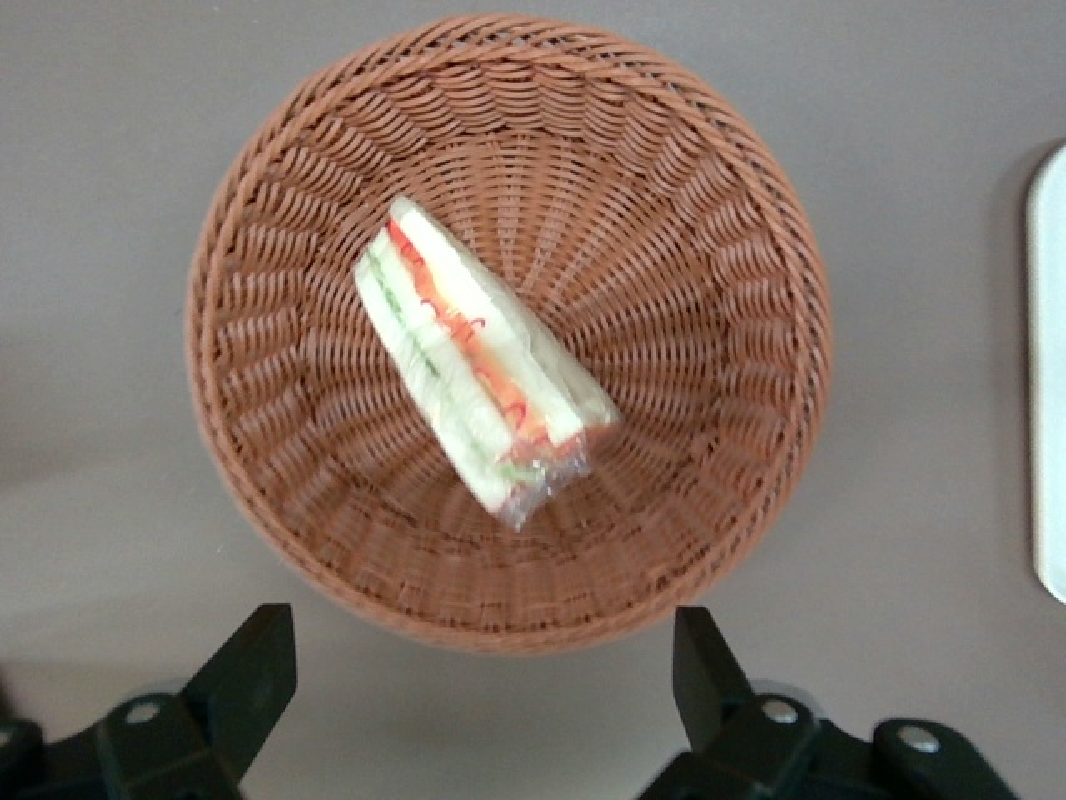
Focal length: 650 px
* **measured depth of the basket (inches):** 12.1
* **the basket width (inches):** 11.3
